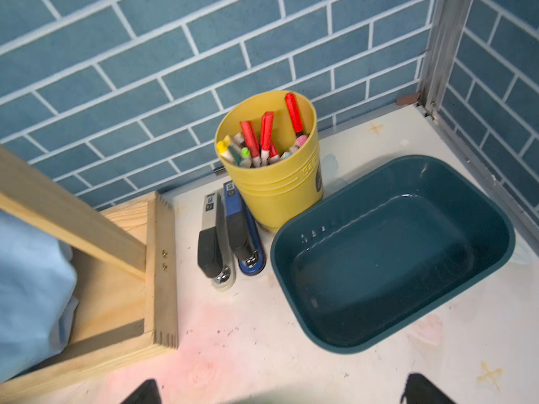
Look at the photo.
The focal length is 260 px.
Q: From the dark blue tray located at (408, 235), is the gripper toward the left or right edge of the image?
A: left
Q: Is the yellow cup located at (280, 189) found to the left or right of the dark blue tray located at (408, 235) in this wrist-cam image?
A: left
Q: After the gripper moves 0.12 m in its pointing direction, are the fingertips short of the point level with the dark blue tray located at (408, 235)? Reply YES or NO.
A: YES
